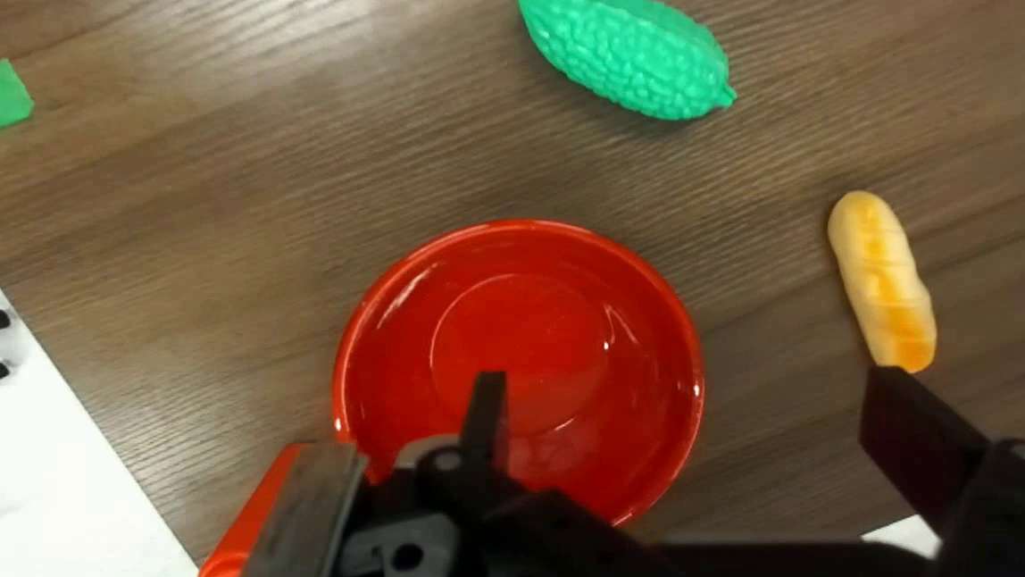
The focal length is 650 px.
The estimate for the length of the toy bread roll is 4.0 in.
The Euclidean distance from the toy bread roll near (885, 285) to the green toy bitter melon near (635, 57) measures 6.5 in.
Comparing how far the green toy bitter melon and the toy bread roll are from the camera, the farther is the toy bread roll.
